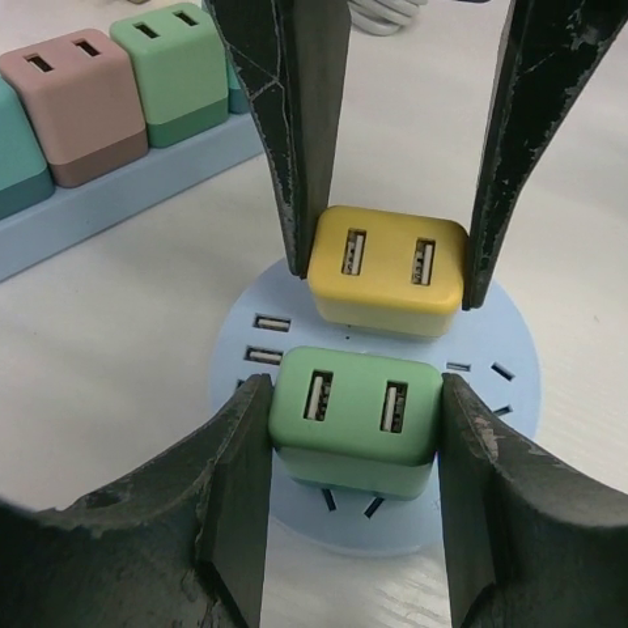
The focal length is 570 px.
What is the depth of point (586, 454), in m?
0.220
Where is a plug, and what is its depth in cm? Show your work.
Pixel: (386, 278)
Edges: (311, 260), (464, 282)
Size in pixels = √((464 − 311)² + (282 − 260)²) = 155 px
Actual size ≈ 3.8 cm
Distance from the camera = focal length × actual size ÷ size in pixels = 570 × 3.8 ÷ 155 = 14.0 cm
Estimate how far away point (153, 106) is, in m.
0.225
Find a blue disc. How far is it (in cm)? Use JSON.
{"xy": [486, 347], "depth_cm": 19.2}
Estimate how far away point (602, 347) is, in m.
0.252
